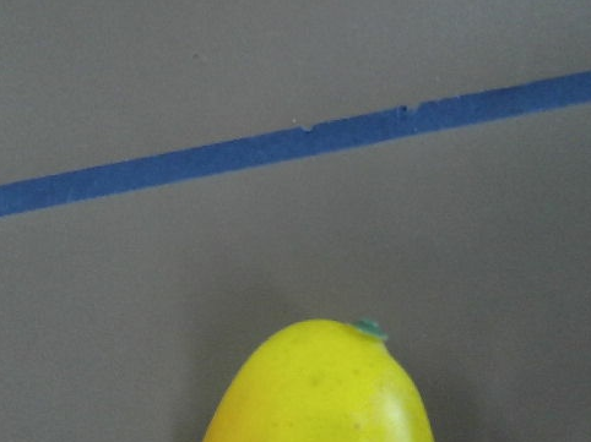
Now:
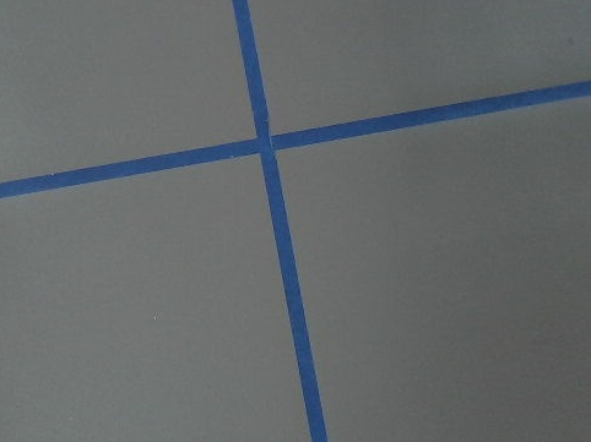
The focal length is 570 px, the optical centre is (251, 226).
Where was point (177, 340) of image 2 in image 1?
out of view
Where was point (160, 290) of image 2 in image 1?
out of view
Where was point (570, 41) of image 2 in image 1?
[193, 61]
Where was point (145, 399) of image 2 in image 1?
out of view
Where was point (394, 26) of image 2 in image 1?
out of view
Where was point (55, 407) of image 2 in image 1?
out of view
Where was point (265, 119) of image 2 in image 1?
out of view
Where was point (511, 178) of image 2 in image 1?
[63, 351]
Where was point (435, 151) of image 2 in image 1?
out of view
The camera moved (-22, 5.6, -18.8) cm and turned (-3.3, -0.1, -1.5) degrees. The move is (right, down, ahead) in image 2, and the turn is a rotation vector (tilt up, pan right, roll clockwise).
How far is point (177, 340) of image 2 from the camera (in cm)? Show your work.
In image 1: out of view, so can't triangulate
Depth by eye ≈ 35.6 cm
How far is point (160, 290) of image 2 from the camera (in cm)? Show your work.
In image 1: out of view, so can't triangulate
Depth by eye ≈ 35.8 cm
